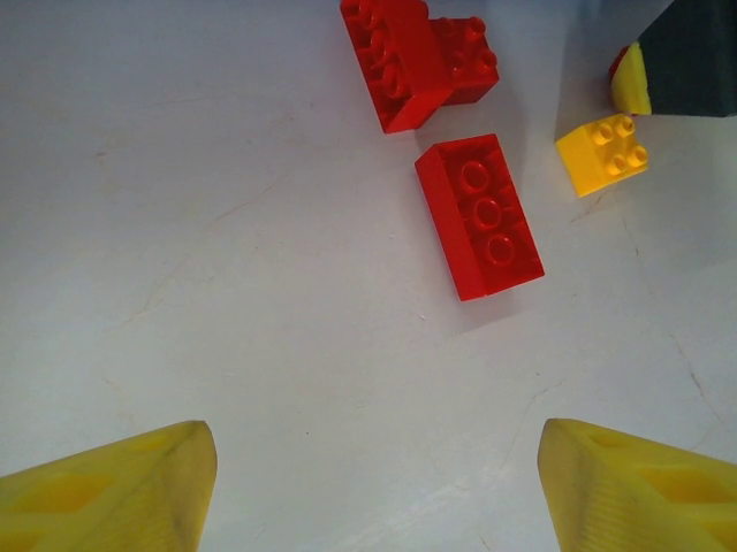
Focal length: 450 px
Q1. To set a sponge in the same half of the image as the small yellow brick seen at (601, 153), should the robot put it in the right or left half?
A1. right

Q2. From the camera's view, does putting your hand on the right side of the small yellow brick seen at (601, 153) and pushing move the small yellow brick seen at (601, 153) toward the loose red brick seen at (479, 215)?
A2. yes

